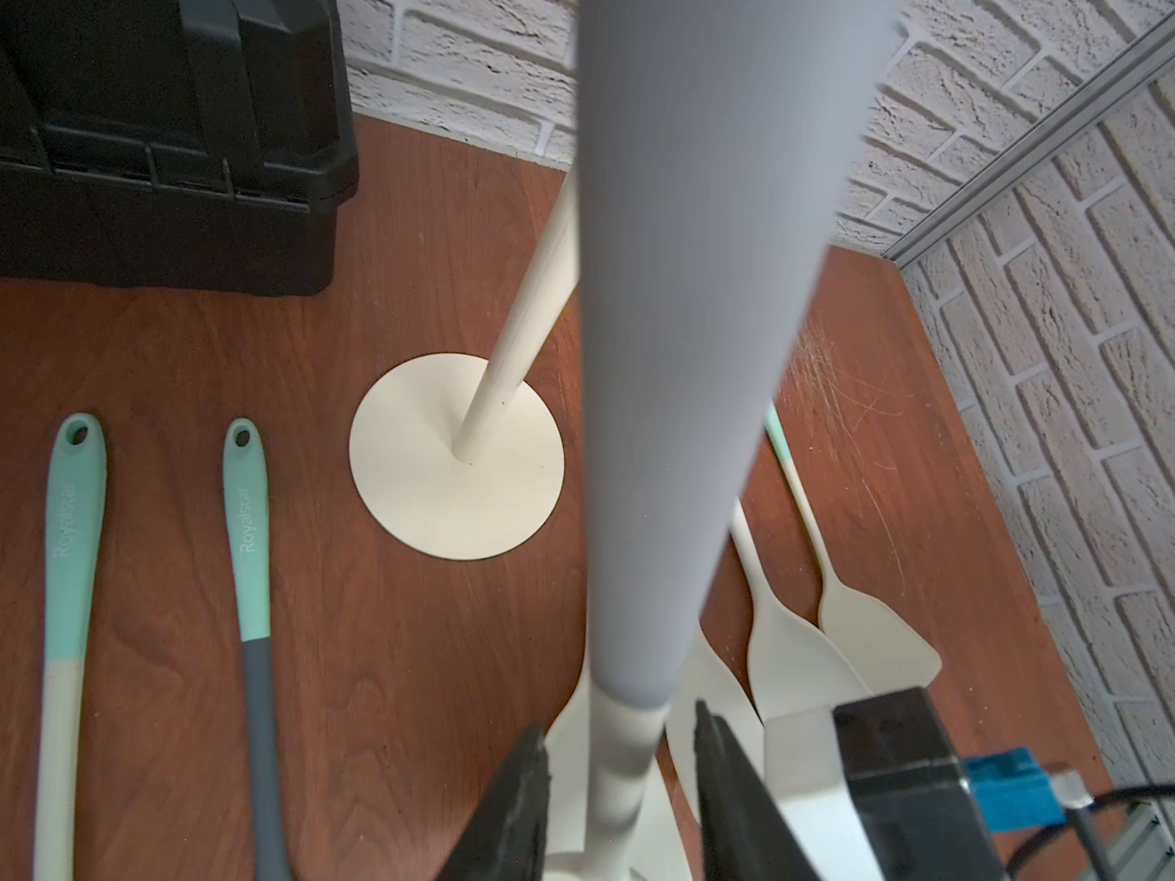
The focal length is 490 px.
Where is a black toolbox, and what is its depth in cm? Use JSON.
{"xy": [147, 136], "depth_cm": 20.2}
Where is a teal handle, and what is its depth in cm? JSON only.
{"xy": [78, 451], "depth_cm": 24.1}
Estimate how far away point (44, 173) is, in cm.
19.9
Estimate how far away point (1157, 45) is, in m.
0.508
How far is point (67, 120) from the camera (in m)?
0.190
